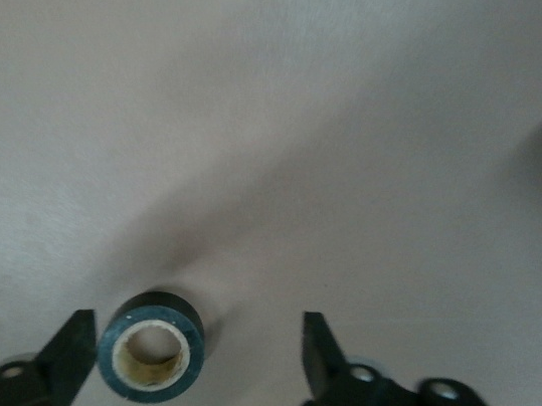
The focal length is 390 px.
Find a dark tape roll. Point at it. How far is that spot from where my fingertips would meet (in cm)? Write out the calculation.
Where the fingertips would meet: pixel (198, 340), depth ≈ 16.4 cm
Dark tape roll: pixel (141, 382), depth ≈ 19.1 cm
Ahead = object depth − fingertip depth = 19.1 − 16.4 = 2.7 cm
Right of the fingertips ≈ -3.0 cm
Down from the fingertips ≈ 3.1 cm
Straight-line distance = √(ahead² + right² + down²) = √(2.7² + (-3.0)² + 3.1²) = 5.1 cm
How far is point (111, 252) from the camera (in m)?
0.20
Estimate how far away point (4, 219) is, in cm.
19.3
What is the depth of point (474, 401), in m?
0.10
